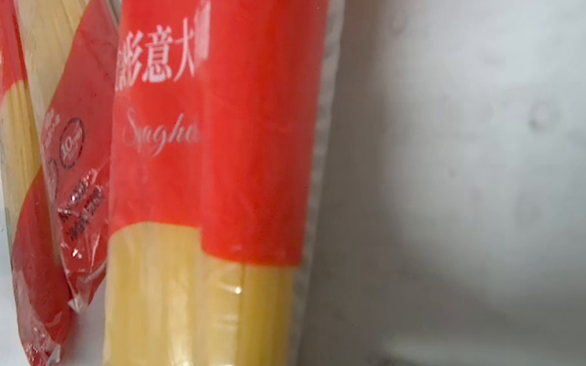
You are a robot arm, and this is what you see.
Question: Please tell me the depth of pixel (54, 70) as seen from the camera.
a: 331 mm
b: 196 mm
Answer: b

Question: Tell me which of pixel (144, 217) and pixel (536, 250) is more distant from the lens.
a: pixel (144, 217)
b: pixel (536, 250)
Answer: a

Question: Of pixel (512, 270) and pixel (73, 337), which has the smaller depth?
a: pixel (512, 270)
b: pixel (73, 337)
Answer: a

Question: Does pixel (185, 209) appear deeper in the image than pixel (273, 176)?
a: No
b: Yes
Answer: b

